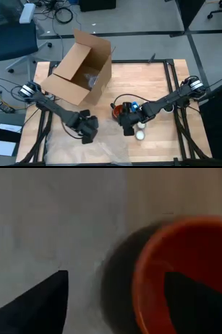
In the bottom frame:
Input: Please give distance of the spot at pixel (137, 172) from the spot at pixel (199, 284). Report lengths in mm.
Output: 196
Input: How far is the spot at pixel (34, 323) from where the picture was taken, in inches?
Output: 2.5
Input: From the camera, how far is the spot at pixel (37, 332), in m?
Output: 0.065
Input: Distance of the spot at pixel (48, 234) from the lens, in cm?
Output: 22.7
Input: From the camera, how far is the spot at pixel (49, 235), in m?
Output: 0.227
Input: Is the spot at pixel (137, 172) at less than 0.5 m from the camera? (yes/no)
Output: yes
